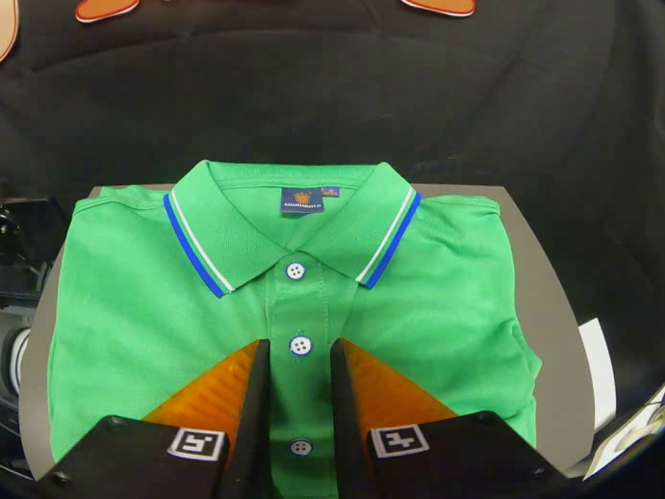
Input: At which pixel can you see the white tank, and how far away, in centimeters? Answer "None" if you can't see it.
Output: None
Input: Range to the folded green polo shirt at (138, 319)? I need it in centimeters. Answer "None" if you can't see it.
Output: 15.2
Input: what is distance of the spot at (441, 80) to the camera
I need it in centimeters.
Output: 49.6
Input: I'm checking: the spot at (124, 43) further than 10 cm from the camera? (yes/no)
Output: Yes
